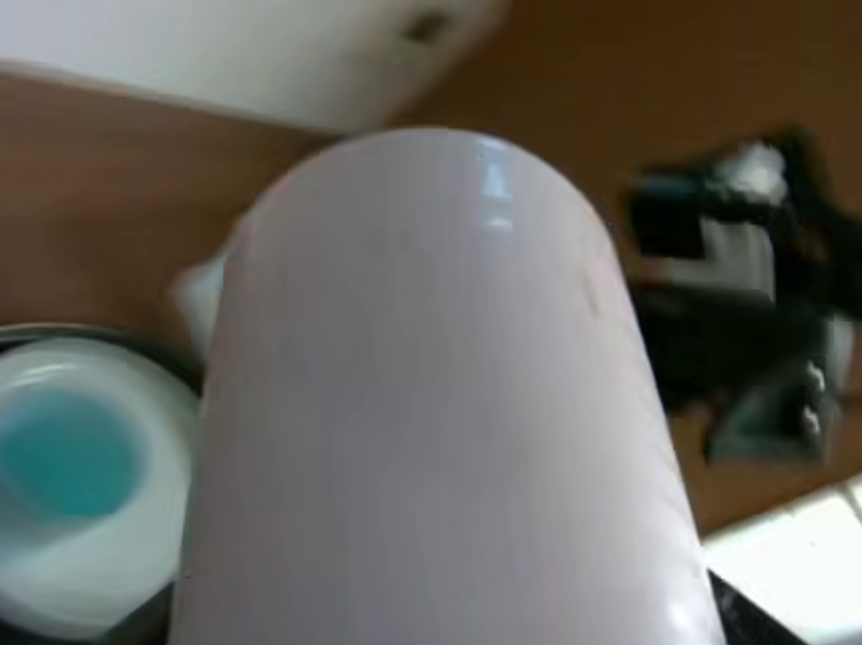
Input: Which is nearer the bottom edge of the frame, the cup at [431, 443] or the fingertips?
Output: The fingertips are closer to the bottom edge than the cup at [431, 443].
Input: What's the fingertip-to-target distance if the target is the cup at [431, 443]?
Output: About 36 mm from the cup at [431, 443].
